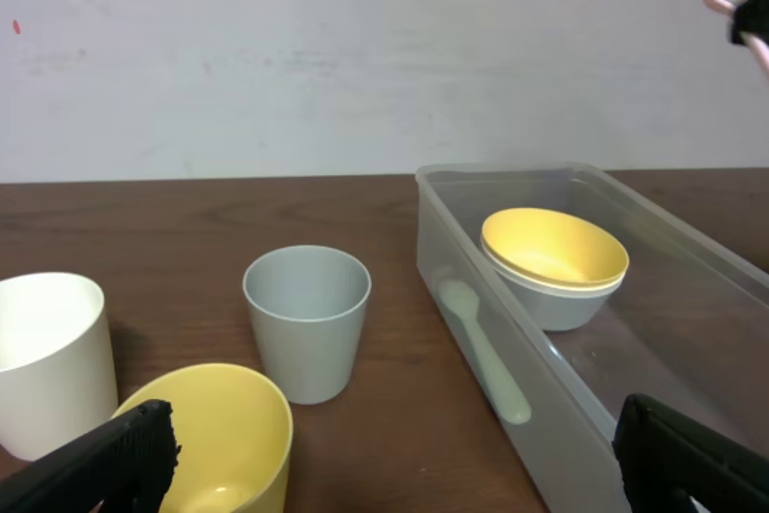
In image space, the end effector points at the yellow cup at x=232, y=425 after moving down.
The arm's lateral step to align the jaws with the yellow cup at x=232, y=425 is 77 mm left.
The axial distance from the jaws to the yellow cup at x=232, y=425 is 101 mm.
